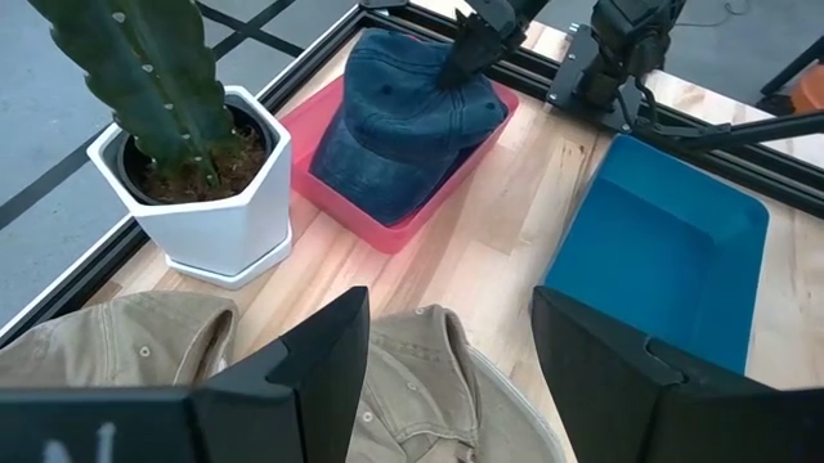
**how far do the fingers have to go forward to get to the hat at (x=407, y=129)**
The gripper's remaining advance to be level with the hat at (x=407, y=129) is 0.332 meters.

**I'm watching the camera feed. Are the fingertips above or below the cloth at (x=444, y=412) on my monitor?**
The fingertips appear above the cloth at (x=444, y=412) in the photo.

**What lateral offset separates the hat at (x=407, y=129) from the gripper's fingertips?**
Measured sideways from the fingers, the position of the hat at (x=407, y=129) is 0.019 meters to the left.

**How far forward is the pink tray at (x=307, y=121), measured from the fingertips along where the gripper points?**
The remaining forward travel before the fingers are even with the pink tray is 0.395 meters.

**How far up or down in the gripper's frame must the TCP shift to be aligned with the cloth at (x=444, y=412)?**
The gripper's vertical error to the cloth at (x=444, y=412), expressed in its own frame, is 0.210 meters down.

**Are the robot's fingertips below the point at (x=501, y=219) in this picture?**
Yes.

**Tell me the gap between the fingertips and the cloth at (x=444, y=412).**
The gap from the gripper tips to the cloth at (x=444, y=412) is around 0.283 meters.

